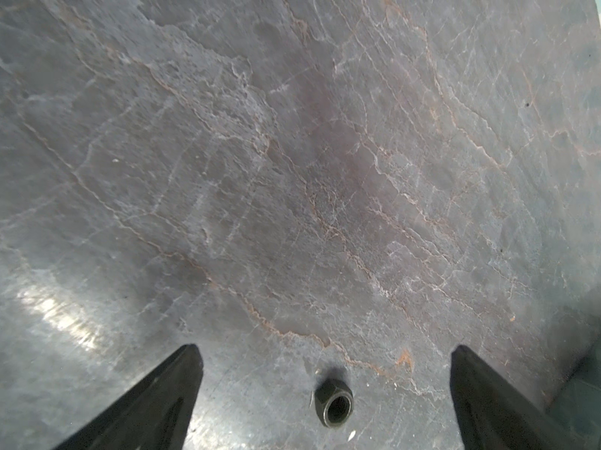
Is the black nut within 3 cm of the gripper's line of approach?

nope

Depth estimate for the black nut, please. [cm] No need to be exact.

15 cm

